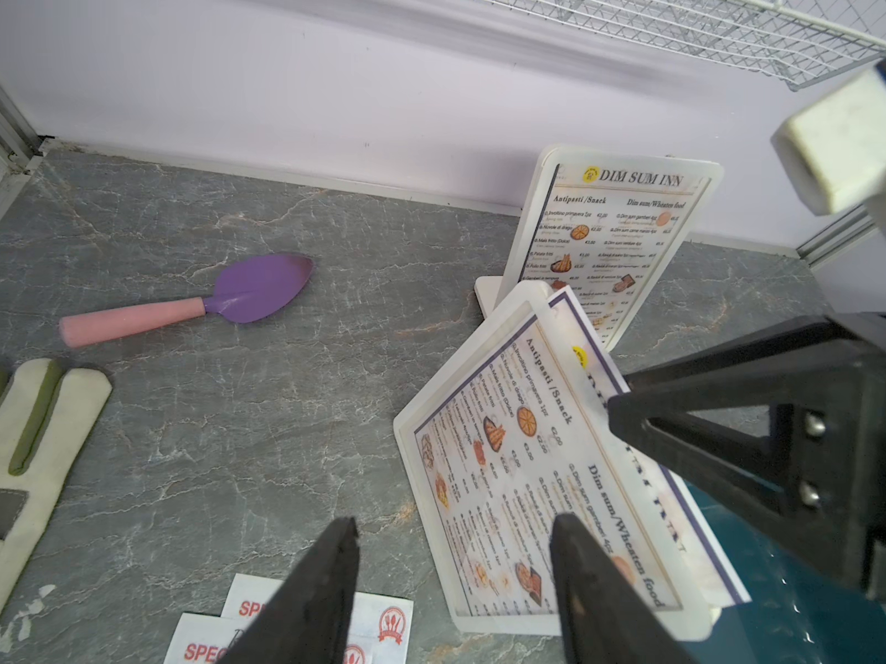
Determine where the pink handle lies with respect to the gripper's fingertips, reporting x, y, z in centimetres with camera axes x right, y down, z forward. -30.0, -5.1, 22.8
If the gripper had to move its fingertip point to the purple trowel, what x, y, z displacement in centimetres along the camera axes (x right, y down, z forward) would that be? -19.7, -9.5, 30.5
